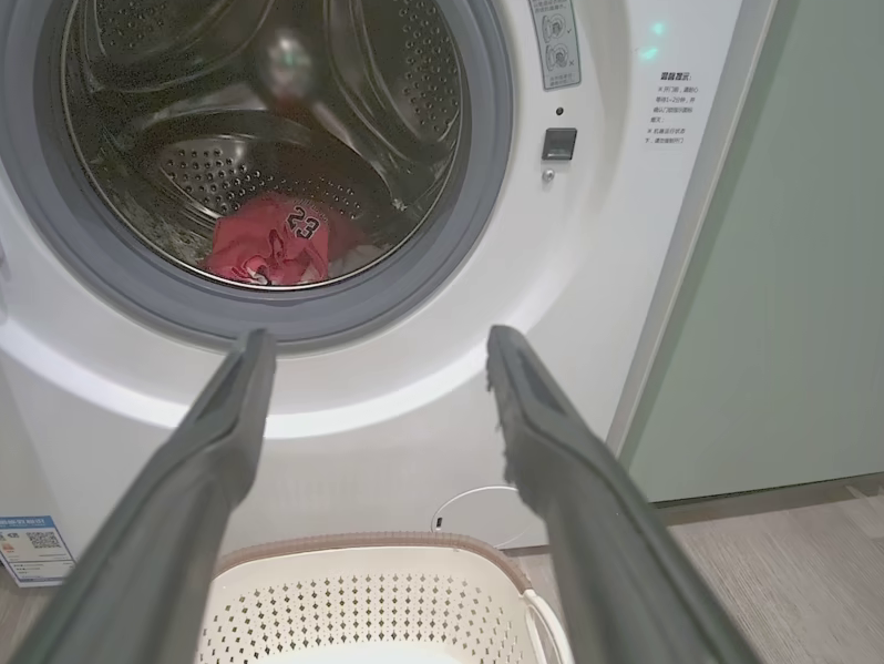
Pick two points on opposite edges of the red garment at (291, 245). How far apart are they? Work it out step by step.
True size ≈ 12.7 cm
Endpoints: (216, 227), (337, 256)
Size in the image = √((337 - 216)² + (256 - 227)²) = 124 px
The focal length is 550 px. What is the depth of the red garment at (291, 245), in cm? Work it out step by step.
Distance from the camera = focal length × true size / size in the image = 550 × 12.7 / 124 = 56.3 cm
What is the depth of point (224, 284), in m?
0.48
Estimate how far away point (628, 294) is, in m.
0.43
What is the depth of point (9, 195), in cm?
34.8
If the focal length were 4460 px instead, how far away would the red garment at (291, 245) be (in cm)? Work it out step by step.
Distance from the camera = focal length × true size / size in the image = 4460 × 12.7 / 124 = 456.8 cm
